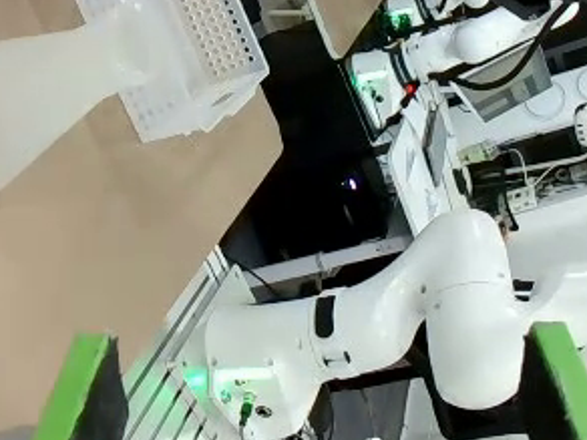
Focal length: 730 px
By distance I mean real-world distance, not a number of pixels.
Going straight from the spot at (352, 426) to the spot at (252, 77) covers 64 centimetres.
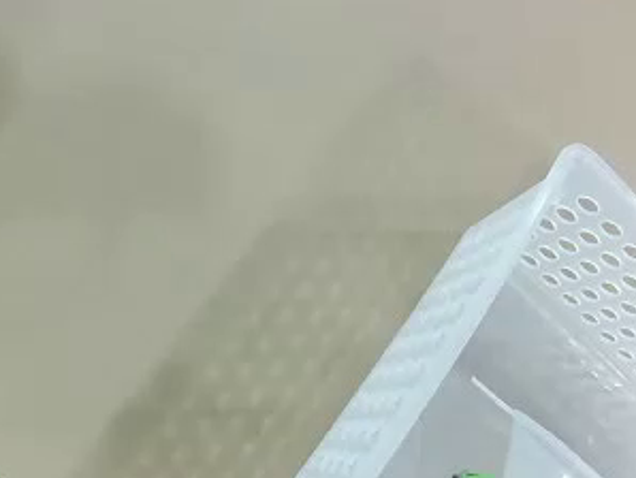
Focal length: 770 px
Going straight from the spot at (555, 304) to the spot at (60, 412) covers 20 centimetres.
